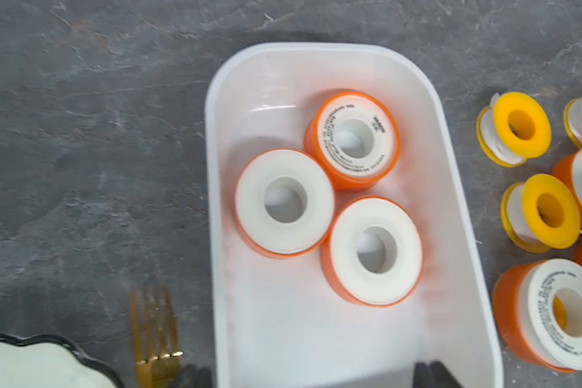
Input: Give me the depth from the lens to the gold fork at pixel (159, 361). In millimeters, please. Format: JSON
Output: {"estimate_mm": 253}
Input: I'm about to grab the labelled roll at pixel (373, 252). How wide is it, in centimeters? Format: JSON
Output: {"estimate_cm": 7.1}
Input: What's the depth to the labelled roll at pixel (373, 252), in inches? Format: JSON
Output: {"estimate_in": 11.9}
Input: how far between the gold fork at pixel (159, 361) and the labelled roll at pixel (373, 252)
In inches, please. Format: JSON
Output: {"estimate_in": 6.2}
